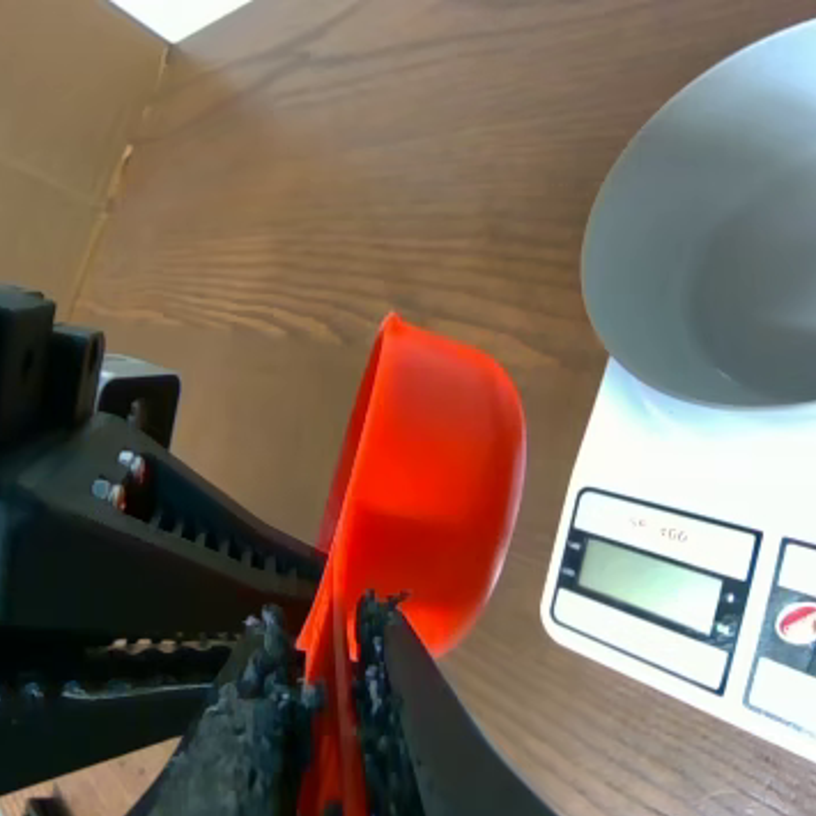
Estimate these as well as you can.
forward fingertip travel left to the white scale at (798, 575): 117 mm
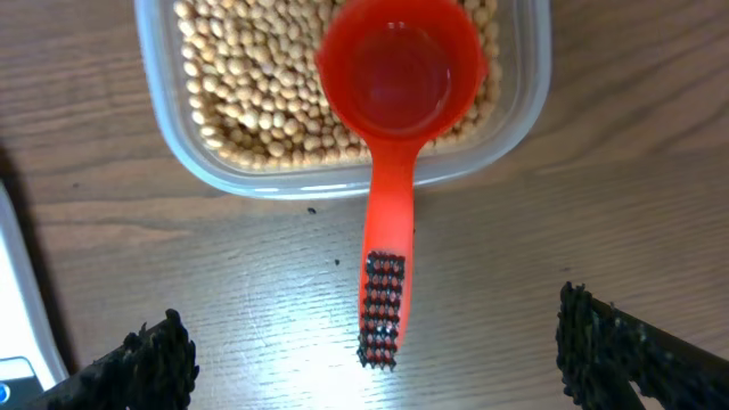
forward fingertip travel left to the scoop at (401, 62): 96 mm
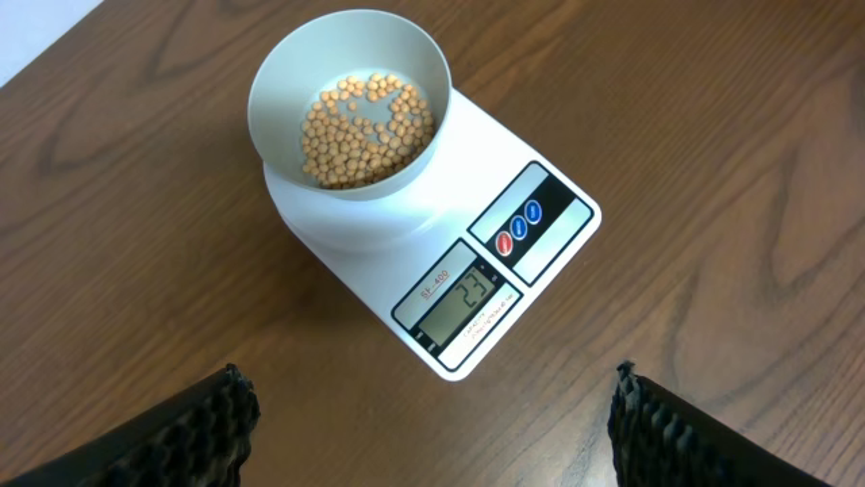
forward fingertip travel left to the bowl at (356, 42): 239 mm
